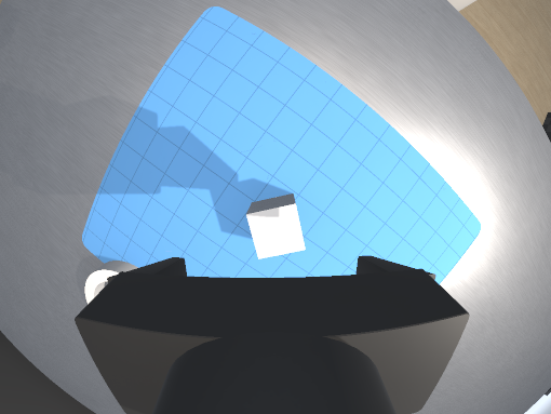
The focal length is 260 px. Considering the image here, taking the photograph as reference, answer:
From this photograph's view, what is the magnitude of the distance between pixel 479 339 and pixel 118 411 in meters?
0.681

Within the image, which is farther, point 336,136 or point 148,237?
point 148,237

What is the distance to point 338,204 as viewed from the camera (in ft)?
0.772

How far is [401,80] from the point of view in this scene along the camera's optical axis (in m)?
0.204

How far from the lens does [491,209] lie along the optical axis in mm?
233

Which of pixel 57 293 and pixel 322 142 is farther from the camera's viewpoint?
pixel 57 293

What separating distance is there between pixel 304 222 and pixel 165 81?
0.606 ft

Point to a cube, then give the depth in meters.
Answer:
(276,226), 0.201 meters

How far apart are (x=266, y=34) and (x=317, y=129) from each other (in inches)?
3.88

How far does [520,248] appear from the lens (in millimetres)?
245

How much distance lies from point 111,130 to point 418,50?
1.026 feet

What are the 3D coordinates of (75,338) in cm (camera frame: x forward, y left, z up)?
(30.0, 32.6, -21.4)

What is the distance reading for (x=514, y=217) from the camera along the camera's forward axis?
0.770 ft

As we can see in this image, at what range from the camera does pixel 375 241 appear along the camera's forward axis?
0.244m

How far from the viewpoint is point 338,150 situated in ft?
0.731

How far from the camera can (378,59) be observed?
0.200 meters

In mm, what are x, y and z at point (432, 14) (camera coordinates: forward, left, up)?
(183, -161, 197)

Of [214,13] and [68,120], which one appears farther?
[68,120]
